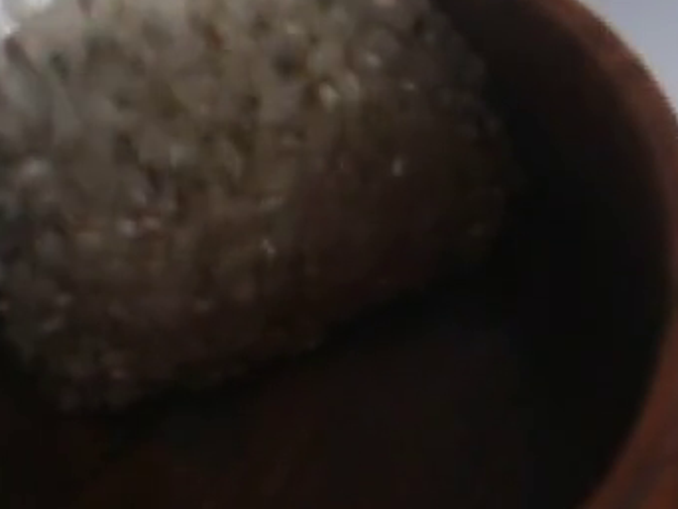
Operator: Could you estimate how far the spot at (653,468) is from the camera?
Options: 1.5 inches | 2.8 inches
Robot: 2.8 inches
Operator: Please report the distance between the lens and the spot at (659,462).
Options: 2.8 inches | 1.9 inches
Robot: 2.8 inches
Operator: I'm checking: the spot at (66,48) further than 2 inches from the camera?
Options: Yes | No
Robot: Yes
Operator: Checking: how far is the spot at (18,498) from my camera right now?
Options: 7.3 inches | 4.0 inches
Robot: 4.0 inches
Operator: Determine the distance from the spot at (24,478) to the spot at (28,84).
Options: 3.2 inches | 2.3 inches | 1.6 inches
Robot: 1.6 inches
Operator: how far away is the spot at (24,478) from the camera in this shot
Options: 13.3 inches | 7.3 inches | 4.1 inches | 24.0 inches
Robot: 4.1 inches
